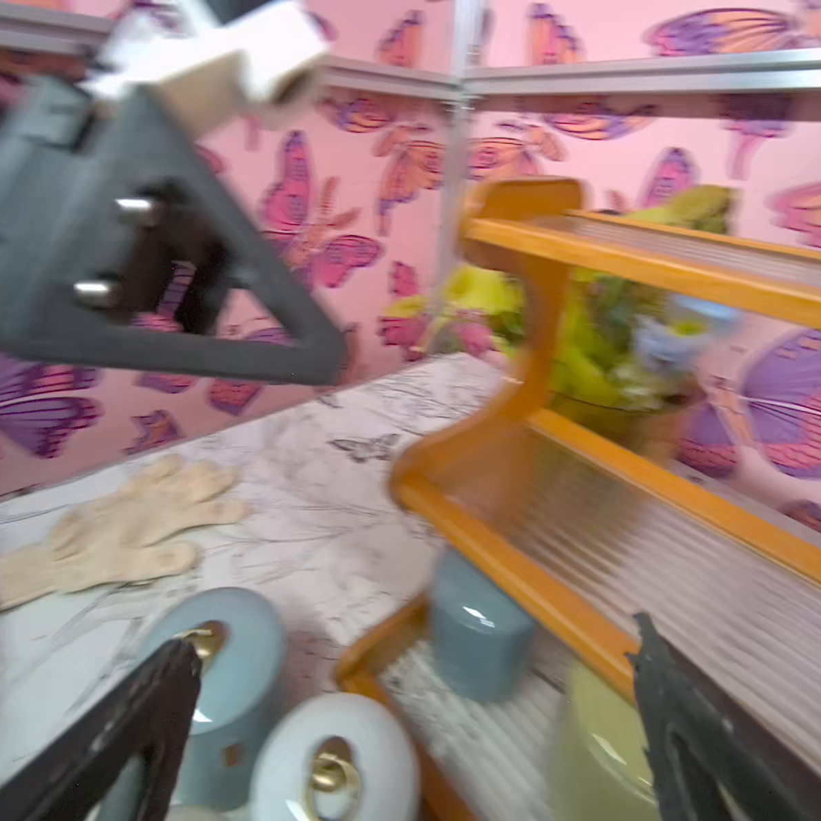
Query: Going 0.1m along the direction the fingers point: short of the cream glove still? Reply YES or NO.
Result: YES
Query: how far is the cream glove off the gripper centerline, left or right? (in metres) Tell me briefly.
Result: 0.279m to the left to line up with the cream glove.
